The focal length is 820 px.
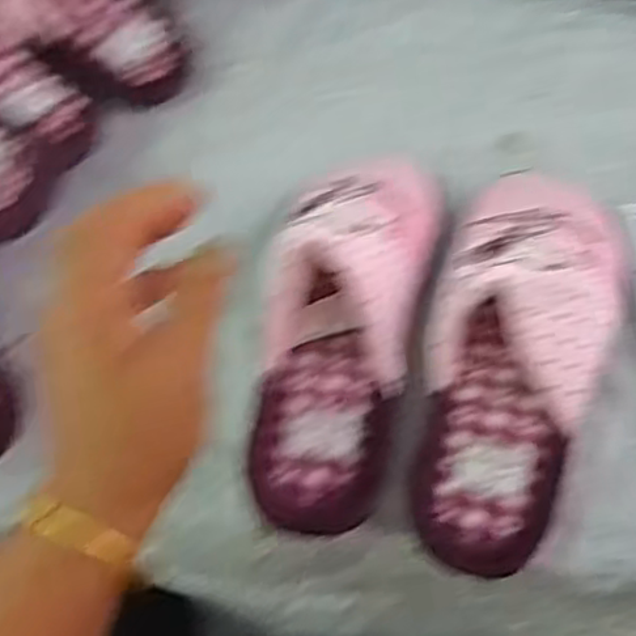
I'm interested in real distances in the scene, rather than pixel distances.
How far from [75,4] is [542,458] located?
451mm

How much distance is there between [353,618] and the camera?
0.516 metres

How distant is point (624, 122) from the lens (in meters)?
0.543

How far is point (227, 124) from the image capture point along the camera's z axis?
614 mm

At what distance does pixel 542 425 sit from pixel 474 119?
0.263 meters

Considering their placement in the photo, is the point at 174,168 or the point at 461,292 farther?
the point at 174,168

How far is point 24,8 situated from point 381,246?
31.7cm

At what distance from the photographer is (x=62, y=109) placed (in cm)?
56.9

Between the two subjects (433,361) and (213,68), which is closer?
(433,361)

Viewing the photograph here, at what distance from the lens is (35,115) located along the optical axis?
56.5 cm

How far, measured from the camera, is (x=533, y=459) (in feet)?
1.391

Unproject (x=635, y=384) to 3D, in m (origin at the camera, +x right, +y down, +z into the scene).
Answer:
(0.183, 0.038, 0.454)

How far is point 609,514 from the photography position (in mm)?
433

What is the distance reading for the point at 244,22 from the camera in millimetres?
636

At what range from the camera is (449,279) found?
0.449 m

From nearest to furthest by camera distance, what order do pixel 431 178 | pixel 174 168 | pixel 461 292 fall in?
pixel 461 292 → pixel 431 178 → pixel 174 168

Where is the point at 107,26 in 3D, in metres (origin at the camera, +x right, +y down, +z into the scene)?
(-0.151, -0.216, 0.612)

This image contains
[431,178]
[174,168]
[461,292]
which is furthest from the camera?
[174,168]

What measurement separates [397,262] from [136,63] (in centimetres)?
27.7

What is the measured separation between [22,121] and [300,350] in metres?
0.252

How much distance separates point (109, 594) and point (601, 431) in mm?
259

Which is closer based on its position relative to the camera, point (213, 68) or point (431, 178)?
point (431, 178)

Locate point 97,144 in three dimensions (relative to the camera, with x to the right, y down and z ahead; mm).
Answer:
(-148, -122, 586)
